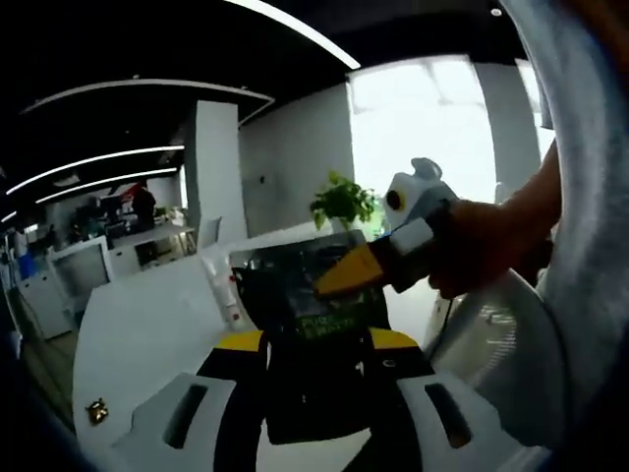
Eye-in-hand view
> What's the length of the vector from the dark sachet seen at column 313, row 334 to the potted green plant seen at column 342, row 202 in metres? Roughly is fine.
~1.1 m
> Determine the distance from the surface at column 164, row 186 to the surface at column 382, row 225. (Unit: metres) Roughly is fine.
~6.2 m
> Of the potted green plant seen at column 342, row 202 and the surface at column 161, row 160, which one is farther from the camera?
the surface at column 161, row 160
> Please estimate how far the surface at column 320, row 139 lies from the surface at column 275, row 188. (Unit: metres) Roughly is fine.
~1.1 m
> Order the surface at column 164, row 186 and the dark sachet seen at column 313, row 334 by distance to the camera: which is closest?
the dark sachet seen at column 313, row 334
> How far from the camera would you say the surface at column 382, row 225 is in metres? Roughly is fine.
~1.3 m
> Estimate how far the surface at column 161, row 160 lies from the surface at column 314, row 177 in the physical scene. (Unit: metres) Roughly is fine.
~5.0 m
